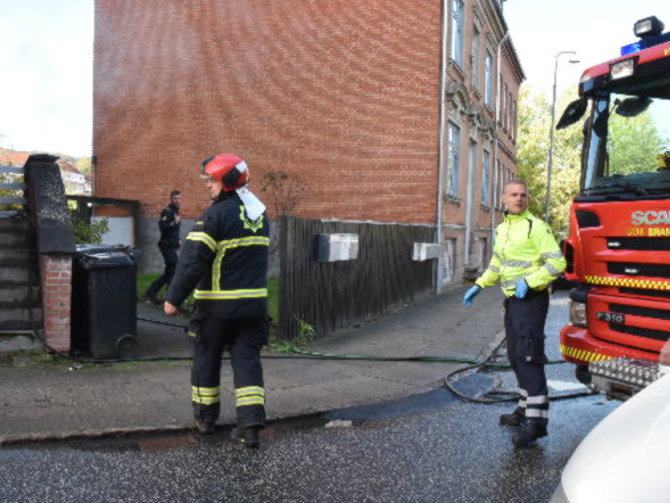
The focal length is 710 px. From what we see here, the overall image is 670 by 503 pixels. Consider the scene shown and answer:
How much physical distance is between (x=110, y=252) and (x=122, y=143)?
11.2 meters

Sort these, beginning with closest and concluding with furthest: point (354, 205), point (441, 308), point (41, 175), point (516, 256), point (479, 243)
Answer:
point (516, 256) → point (41, 175) → point (441, 308) → point (354, 205) → point (479, 243)

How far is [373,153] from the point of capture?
15788mm

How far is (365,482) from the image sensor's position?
3.91 meters

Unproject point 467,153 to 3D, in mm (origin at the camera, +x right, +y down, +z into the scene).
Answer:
(3678, -2724, 20125)

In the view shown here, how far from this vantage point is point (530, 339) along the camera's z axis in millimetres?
4875

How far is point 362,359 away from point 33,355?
339 centimetres

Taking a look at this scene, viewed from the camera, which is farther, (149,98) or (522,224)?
(149,98)

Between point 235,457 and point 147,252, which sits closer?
point 235,457

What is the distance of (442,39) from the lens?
15.6 m

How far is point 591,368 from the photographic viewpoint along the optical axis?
4473 millimetres

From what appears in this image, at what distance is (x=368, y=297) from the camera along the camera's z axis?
10.9 m

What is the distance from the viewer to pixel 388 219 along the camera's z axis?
51.7 ft

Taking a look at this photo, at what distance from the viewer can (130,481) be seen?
3779 mm

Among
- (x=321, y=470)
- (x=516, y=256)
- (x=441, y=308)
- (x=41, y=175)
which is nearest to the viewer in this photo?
(x=321, y=470)

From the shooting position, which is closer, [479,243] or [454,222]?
[454,222]

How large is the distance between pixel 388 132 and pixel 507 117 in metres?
16.4

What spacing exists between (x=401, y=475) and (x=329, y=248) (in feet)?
16.7

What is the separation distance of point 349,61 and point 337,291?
7.86m

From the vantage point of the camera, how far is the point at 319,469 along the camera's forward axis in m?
4.11

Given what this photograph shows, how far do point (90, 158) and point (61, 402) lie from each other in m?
14.2

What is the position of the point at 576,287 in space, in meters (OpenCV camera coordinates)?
(1.77, 0.27, 5.30)

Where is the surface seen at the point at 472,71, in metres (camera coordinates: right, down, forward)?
(3.92, -5.14, 20.76)
